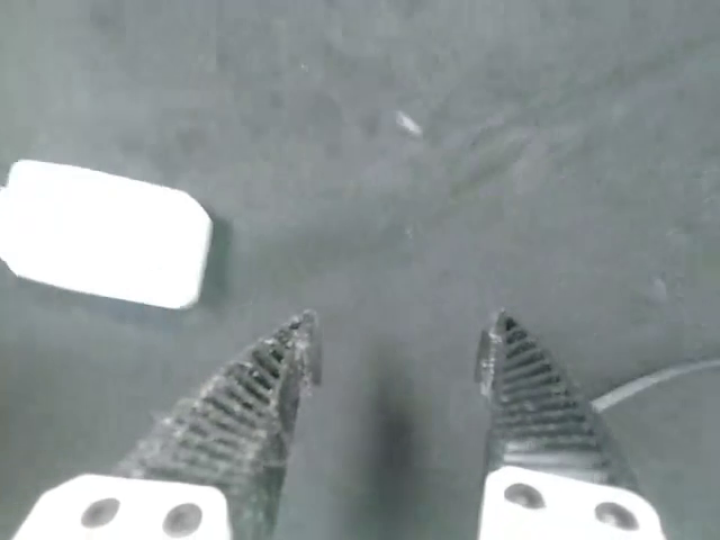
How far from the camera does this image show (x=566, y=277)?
0.181 metres

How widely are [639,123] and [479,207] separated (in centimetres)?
6.7

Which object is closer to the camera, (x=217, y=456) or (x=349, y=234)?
(x=217, y=456)

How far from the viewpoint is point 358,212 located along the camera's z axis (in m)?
0.173

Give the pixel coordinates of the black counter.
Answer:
[540,135]

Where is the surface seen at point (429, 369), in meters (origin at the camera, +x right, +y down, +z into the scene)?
(0.026, 0.037, 0.175)

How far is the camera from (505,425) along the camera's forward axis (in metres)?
0.089

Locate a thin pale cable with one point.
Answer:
(664,379)

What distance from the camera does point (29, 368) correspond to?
16.1cm

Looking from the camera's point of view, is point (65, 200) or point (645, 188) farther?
point (645, 188)

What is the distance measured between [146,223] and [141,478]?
89mm

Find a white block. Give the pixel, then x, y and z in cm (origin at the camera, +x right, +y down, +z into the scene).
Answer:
[108, 233], at (-7.1, -0.8, 14.8)

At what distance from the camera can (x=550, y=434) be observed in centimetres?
8.6

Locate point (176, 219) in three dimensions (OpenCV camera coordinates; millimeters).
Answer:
(-53, -13, 152)

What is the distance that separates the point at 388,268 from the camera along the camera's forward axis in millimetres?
174

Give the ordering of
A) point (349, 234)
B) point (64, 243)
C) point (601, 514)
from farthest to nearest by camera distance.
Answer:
point (349, 234), point (64, 243), point (601, 514)

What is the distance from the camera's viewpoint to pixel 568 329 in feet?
0.593

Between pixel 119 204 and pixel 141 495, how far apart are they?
98 millimetres

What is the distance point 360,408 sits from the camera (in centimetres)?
17.3

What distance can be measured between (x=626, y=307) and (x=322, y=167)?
4.67 inches
